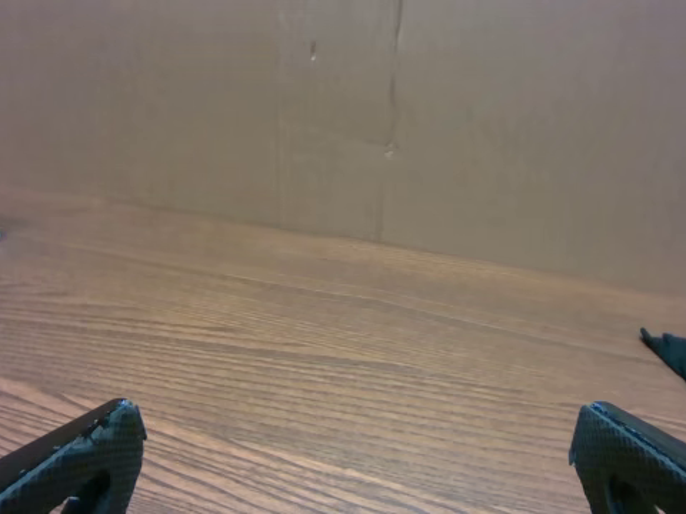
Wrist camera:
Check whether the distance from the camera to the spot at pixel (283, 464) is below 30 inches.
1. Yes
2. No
1
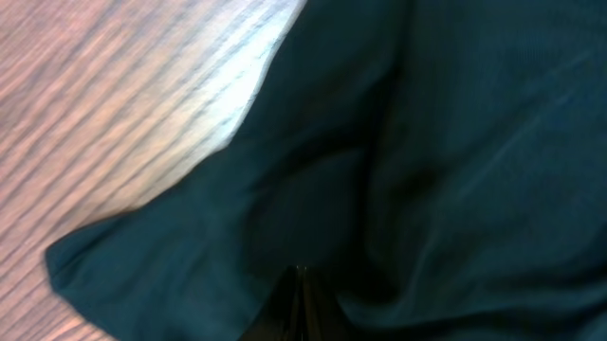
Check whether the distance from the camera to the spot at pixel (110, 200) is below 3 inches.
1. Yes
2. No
2
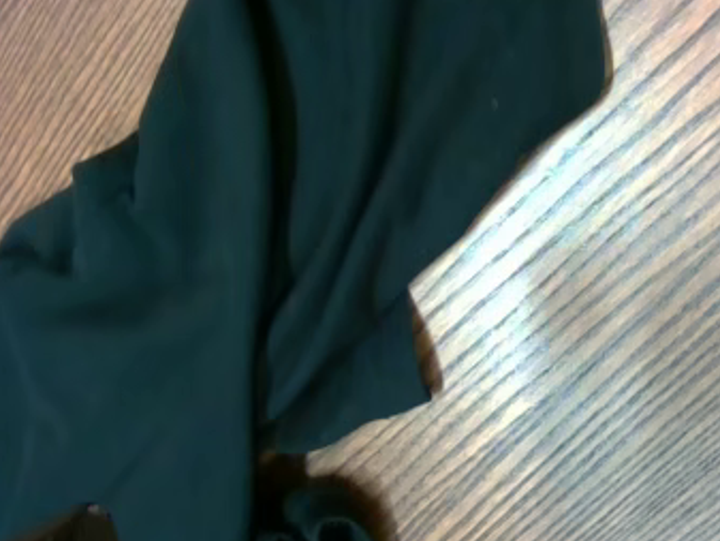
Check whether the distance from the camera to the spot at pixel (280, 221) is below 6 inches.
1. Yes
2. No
2
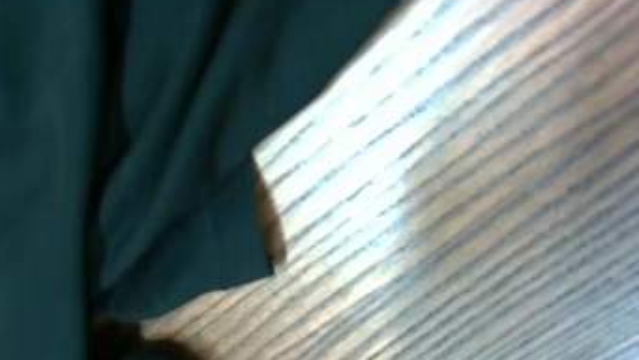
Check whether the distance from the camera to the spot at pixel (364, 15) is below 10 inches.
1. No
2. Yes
2
